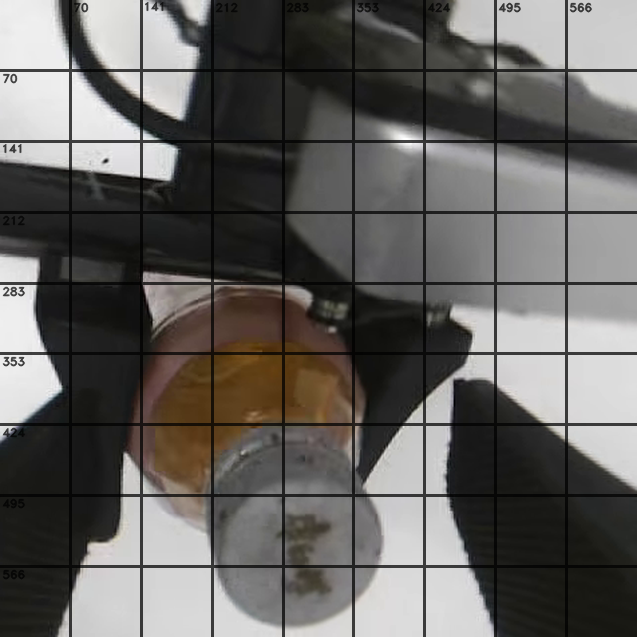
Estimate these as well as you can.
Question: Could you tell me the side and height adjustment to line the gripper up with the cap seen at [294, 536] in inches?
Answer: 0.1in to the right, 0.3in down

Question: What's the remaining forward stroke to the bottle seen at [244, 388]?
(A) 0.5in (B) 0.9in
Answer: (B)

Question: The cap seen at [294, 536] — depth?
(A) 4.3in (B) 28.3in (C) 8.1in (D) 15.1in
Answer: (A)

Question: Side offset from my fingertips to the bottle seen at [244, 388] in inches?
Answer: 0.3in to the left

